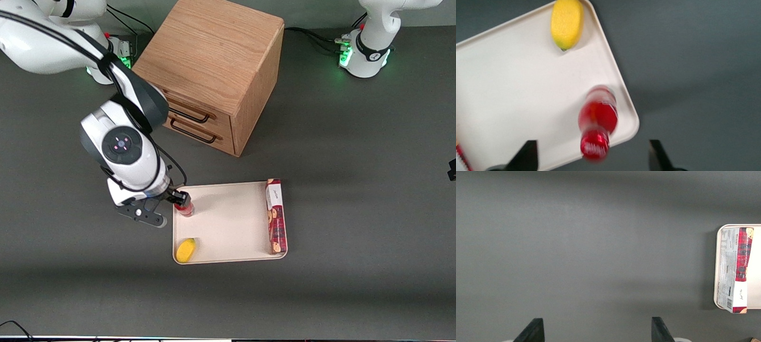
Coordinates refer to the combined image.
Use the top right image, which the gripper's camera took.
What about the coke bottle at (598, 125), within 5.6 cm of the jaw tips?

no

